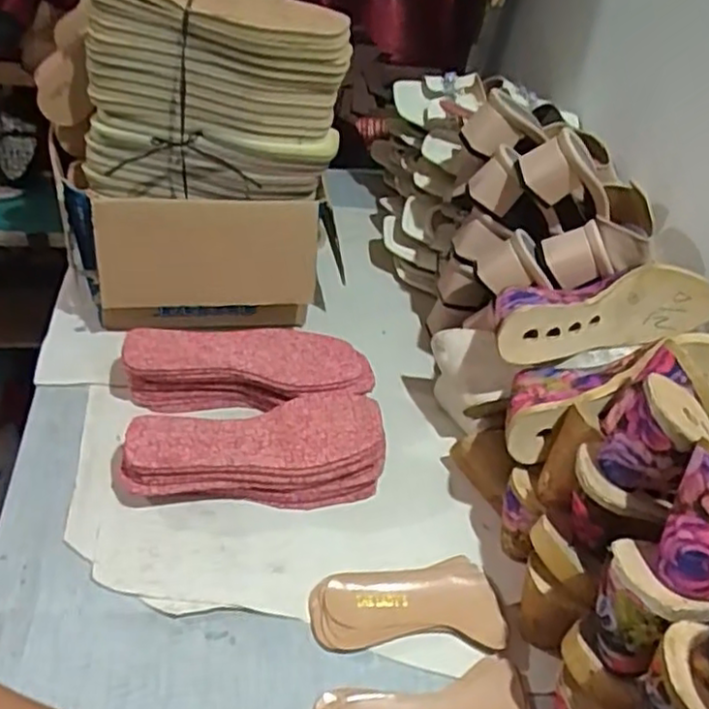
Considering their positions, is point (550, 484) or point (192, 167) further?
point (192, 167)

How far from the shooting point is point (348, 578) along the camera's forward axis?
60.6cm

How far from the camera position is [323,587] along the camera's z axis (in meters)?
0.599

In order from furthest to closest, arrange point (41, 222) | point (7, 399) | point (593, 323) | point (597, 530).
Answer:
1. point (7, 399)
2. point (41, 222)
3. point (593, 323)
4. point (597, 530)

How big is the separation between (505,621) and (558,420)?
184 mm

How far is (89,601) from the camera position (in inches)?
22.42

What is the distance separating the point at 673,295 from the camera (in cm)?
66.7

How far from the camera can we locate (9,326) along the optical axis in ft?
4.851

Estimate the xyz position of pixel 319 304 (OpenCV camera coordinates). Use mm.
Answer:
(-45, -64, 875)

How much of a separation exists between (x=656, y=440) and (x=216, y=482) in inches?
14.77

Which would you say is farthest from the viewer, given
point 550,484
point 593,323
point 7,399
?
point 7,399

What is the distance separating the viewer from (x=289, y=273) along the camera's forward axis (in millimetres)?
744

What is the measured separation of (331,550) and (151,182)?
408mm

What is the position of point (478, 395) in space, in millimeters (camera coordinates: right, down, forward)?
(126, 41, 691)

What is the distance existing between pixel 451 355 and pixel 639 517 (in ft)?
0.885

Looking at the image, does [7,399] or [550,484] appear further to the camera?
[7,399]

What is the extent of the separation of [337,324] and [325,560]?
333 mm

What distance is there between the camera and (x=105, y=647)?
1.786ft

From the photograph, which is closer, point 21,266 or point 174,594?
point 174,594

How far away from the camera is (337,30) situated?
59.2 centimetres

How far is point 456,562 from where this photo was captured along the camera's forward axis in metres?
0.630

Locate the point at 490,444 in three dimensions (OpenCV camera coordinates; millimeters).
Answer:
(139, 91, 702)

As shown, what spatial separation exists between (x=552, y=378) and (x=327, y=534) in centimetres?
25.8
